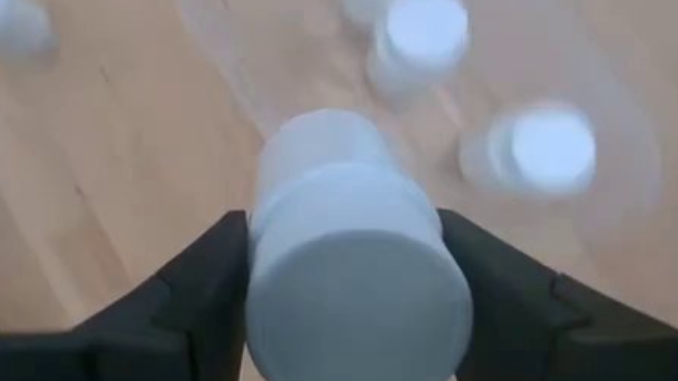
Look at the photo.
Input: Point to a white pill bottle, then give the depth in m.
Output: (348, 267), 0.078 m
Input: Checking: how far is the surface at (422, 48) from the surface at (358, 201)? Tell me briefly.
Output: roughly 0.155 m
